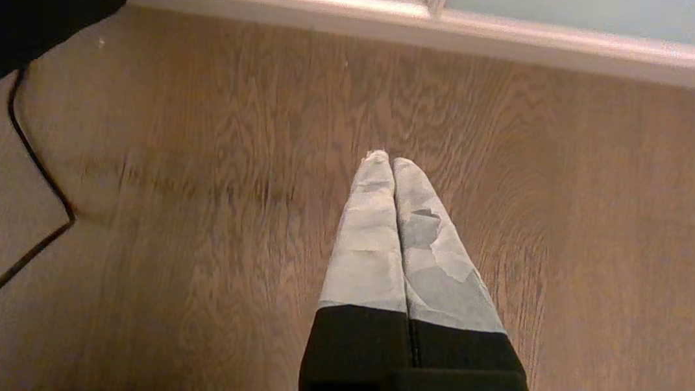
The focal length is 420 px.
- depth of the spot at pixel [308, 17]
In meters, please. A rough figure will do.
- 0.60 meters
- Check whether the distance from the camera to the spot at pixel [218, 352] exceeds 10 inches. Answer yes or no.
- yes
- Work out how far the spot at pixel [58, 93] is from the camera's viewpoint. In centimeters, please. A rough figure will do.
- 61 centimeters
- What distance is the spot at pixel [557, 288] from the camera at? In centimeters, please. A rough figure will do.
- 59 centimeters
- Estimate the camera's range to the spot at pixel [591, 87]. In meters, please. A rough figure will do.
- 0.63 meters
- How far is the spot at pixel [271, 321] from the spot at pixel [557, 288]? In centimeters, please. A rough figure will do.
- 40 centimeters
